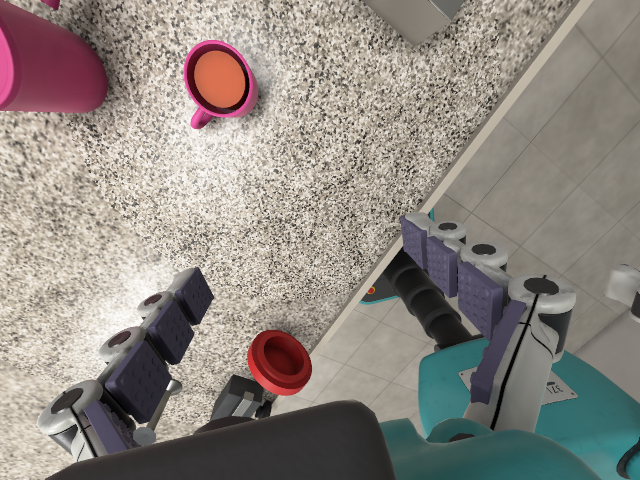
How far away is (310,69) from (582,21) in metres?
1.581

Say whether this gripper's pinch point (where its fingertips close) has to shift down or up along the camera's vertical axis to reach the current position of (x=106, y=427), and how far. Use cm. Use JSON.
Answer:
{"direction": "down", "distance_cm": 3.9}

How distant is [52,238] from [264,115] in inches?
18.51

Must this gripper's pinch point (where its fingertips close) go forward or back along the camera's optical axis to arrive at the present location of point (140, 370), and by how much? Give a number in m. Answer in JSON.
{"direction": "back", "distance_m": 0.058}

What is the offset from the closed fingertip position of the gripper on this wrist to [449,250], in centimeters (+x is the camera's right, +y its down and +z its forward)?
(6.1, -0.6, -4.7)

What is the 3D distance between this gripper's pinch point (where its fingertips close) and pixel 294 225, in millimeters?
382

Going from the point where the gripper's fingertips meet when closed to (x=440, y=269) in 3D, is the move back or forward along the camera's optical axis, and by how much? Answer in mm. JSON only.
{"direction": "back", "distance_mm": 39}

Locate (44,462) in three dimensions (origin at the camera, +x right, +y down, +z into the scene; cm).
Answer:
(-80.4, 65.0, 75.0)

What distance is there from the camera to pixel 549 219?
156.2cm

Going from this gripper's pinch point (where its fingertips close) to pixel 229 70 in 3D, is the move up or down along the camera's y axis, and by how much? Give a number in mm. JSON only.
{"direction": "up", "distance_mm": 244}

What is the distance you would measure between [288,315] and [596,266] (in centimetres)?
225.6

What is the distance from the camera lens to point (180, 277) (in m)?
0.135

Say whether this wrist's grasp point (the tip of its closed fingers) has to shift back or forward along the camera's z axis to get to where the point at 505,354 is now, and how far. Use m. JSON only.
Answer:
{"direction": "back", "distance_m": 0.089}

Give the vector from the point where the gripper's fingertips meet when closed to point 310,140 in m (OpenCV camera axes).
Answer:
(-0.008, -0.190, 0.315)

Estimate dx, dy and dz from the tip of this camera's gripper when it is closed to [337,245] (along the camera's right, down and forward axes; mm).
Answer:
(47, 2, 404)

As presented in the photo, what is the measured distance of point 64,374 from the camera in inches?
24.66

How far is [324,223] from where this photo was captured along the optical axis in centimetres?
53.0

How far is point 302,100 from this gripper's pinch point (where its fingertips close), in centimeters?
38.1

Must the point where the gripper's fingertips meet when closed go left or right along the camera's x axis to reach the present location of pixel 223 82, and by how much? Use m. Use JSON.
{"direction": "left", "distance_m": 0.126}

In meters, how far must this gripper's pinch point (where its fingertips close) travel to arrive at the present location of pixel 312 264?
0.420
